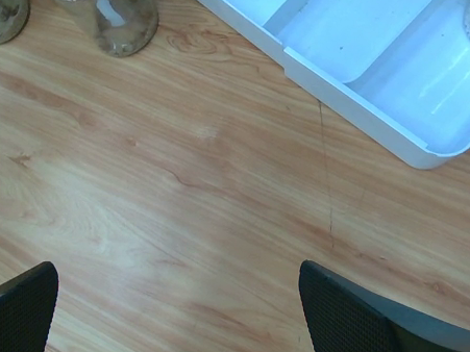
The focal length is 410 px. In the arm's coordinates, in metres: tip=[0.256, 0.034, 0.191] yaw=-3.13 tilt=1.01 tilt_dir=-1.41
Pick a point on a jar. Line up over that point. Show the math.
Jar: pixel (108, 1)
Where the gripper would land: (233, 272)
Error right in the image ≈ -0.079 m
Error up in the image ≈ 0.196 m
Image right, in the arm's axes = (cos(yaw), sin(yaw)) = (cos(-3.13), sin(-3.13)) = (-1.000, -0.012)
Image up, in the arm's axes = (-sin(yaw), cos(yaw)) = (0.012, -1.000)
Move = error right × image right + error up × image up = -0.079 × (-1.000, -0.012) + 0.196 × (0.012, -1.000) = (0.081, -0.195) m
New position = tip + move = (0.256, 0.034) + (0.081, -0.195) = (0.337, -0.161) m
Length of the move = √(0.081² + (-0.195)²) = 0.211 m
Lined up before moving (within 0.02 m)? 0.211 ≥ 0.02, so no
